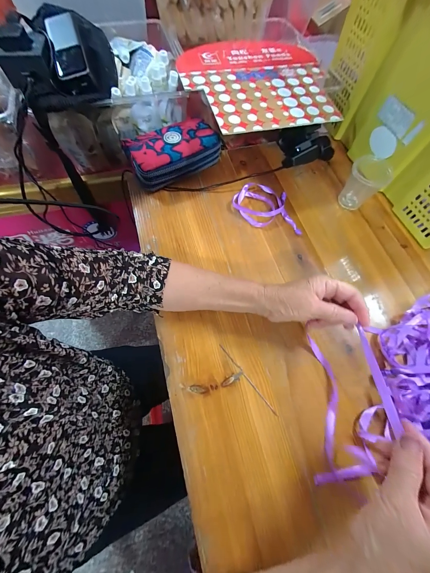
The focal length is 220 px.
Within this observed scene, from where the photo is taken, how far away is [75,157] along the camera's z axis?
0.478 m

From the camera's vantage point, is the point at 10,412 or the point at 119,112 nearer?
the point at 10,412

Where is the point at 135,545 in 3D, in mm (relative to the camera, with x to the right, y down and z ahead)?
(-286, 935, 787)

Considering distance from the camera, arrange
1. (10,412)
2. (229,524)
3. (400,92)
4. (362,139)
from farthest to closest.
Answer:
(362,139) > (400,92) > (229,524) > (10,412)

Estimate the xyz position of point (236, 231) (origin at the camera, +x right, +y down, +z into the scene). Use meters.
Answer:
(0.041, -0.103, 0.412)

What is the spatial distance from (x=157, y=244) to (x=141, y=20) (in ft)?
1.802

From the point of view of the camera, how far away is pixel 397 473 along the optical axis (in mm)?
200

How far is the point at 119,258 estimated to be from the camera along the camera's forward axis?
0.970 feet

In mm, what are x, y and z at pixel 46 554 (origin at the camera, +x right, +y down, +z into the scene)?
(-157, 250, 203)

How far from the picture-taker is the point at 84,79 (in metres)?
0.382

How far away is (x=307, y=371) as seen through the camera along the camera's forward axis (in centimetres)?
32.0

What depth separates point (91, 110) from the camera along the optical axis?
1.328ft

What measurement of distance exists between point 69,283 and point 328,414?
364 mm

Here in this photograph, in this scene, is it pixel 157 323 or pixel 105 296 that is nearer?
pixel 105 296

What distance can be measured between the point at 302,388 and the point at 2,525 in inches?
13.26

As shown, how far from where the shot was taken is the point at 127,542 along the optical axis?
0.790 meters

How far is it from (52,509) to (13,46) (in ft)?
2.195

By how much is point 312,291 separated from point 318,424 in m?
0.185

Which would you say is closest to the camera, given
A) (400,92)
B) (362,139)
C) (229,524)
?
(229,524)

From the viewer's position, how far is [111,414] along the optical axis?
1.258ft

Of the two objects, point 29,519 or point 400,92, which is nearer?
point 29,519

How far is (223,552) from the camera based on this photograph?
245mm
